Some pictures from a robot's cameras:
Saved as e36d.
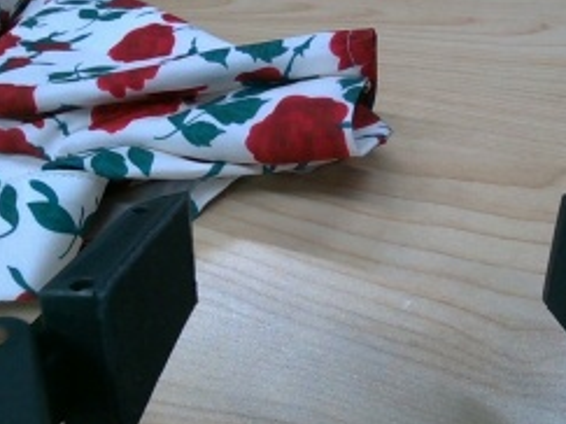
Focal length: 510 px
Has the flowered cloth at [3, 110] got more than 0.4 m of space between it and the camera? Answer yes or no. No
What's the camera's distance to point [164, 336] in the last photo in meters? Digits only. 0.084
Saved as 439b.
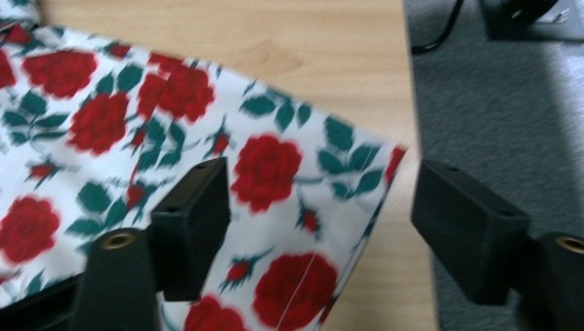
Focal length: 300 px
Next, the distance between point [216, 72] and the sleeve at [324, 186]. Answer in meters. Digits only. 0.091
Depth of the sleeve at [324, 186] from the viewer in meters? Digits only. 0.146
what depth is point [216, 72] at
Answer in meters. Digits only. 0.173
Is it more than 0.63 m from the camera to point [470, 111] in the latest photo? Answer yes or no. Yes
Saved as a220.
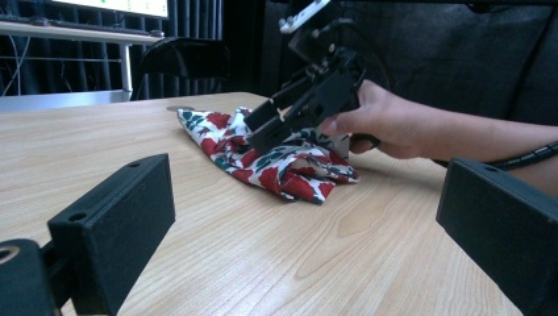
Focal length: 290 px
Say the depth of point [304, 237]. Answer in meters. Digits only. 0.215
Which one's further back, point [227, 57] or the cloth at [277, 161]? point [227, 57]
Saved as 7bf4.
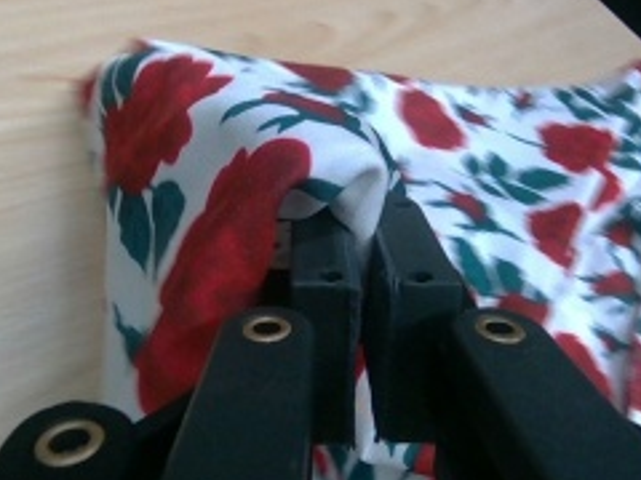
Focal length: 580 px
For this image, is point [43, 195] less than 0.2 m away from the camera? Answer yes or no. Yes
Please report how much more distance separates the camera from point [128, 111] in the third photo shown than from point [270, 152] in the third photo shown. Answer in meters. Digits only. 0.182
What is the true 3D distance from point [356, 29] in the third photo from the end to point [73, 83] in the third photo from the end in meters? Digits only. 0.171
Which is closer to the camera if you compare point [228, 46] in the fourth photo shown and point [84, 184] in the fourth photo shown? point [84, 184] in the fourth photo shown
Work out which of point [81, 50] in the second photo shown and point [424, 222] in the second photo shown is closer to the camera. point [424, 222] in the second photo shown
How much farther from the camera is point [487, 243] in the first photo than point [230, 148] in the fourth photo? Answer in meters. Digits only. 0.044
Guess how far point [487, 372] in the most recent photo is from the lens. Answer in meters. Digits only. 0.066
